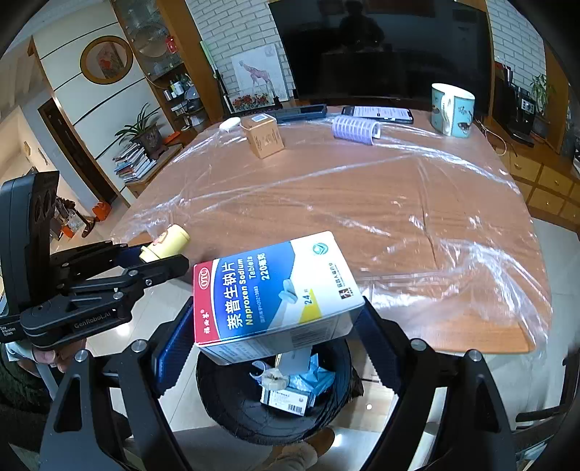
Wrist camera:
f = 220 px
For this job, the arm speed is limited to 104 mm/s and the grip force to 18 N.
Query: which is deeper the cup at (167, 243) or the spot at pixel (206, 165)
Reply in plain English.
Result: It would be the spot at pixel (206, 165).
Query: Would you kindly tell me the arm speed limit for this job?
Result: The arm speed limit is 104 mm/s.
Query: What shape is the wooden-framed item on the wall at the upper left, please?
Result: It is round.
Query: I need to know: is the spot at pixel (216, 70) nearer the camera than the spot at pixel (307, 88) is?
Result: no
Query: The spot at pixel (106, 192) — depth? Reply in plain English.
Result: Roughly 248.2 cm from the viewpoint.
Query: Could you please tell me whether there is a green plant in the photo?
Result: Yes, there is a green plant in the photo.
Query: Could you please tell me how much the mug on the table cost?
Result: I can't tell its price.
